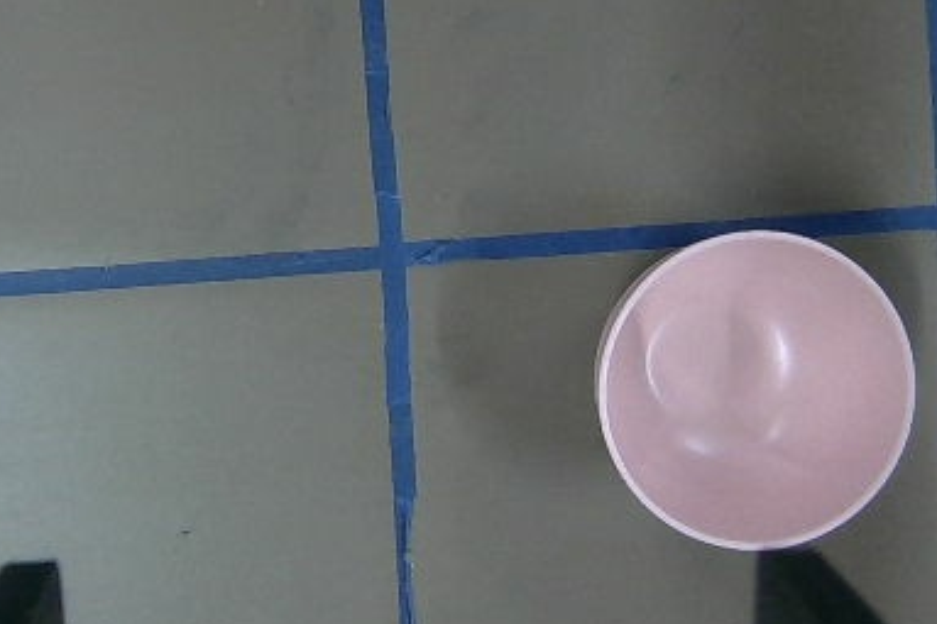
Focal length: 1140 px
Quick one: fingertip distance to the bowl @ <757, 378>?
13.8 inches
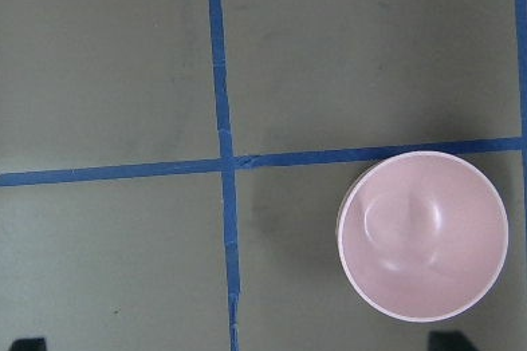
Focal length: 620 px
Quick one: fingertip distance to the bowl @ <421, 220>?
14.1 inches
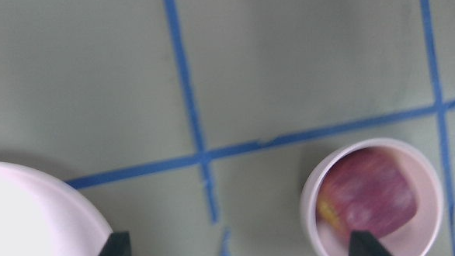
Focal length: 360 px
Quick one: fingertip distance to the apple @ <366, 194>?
6.4 inches
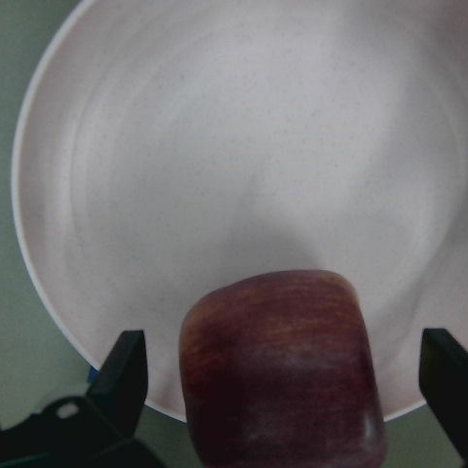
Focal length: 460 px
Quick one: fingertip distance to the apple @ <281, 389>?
1.2 inches
